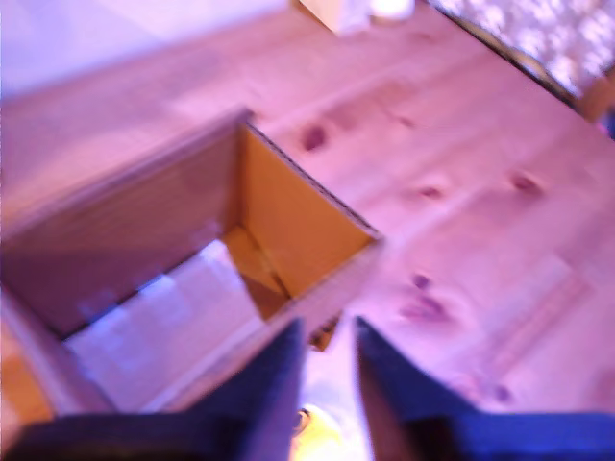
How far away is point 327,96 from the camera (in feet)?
1.650

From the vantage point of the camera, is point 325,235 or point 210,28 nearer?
point 325,235

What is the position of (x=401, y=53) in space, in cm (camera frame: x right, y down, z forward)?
(11.6, -23.3, 55.9)

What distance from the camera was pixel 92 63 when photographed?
48.4 cm

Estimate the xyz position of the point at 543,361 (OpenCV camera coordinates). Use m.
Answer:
(0.196, 0.107, 0.367)

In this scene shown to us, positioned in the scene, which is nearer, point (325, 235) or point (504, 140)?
point (325, 235)

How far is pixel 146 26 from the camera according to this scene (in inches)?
19.24

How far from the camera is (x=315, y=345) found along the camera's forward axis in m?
0.340

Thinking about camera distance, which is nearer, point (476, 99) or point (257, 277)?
point (257, 277)

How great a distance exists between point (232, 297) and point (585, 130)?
1.551 feet

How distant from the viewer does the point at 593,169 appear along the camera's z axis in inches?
19.33

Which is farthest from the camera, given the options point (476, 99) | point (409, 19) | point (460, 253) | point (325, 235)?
point (409, 19)

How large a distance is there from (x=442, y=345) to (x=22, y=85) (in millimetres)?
489

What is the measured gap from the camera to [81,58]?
0.470 metres

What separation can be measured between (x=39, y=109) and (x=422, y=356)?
0.443m

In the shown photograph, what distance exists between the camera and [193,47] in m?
0.520

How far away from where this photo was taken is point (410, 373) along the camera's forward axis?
9.2cm

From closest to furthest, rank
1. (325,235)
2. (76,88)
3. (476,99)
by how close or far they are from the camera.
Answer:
1. (325,235)
2. (76,88)
3. (476,99)

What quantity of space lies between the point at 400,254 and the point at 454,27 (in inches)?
14.97

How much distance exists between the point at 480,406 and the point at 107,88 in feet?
1.561

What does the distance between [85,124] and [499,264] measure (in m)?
0.431

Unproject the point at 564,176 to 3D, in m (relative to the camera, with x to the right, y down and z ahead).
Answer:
(0.280, -0.064, 0.480)

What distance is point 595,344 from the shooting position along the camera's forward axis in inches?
14.97
